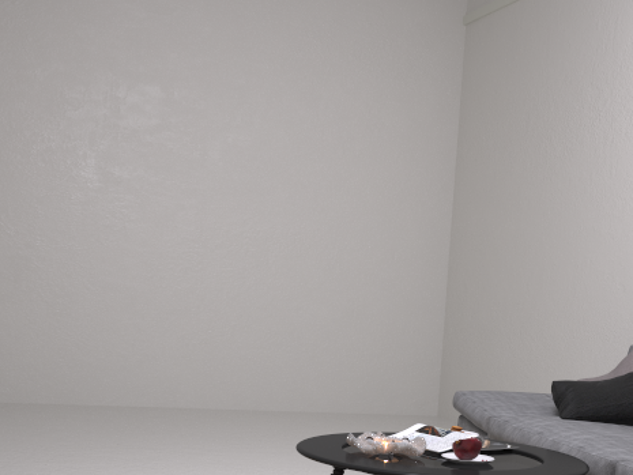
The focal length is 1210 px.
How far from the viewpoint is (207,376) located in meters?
8.47

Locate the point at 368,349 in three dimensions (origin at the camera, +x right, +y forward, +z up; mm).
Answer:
(378, 8766, -814)

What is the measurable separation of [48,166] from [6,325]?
1.09m

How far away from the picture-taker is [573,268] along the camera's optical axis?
694cm

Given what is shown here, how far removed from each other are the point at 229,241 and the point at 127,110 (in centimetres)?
112

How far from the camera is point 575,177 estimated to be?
7019 millimetres

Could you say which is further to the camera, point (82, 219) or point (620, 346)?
point (82, 219)

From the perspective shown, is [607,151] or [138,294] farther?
[138,294]

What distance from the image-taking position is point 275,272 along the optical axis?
339 inches

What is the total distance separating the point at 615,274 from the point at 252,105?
10.4 feet

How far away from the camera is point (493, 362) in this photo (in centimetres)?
796

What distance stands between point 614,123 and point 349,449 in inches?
135

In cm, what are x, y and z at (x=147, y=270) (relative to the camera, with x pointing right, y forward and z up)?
(-114, 838, -23)

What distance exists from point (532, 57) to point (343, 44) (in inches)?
62.0

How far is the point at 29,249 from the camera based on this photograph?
819 centimetres

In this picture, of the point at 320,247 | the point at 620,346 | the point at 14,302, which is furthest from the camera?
the point at 320,247

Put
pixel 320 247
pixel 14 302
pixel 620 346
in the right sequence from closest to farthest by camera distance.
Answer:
pixel 620 346 < pixel 14 302 < pixel 320 247

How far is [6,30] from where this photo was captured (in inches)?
322

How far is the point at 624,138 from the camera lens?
648 centimetres

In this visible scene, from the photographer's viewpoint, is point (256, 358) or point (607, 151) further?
point (256, 358)

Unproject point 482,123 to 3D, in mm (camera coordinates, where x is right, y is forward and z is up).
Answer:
(1175, 8506, 810)

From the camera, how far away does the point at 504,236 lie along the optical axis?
7964mm

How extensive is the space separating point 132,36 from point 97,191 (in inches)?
42.4
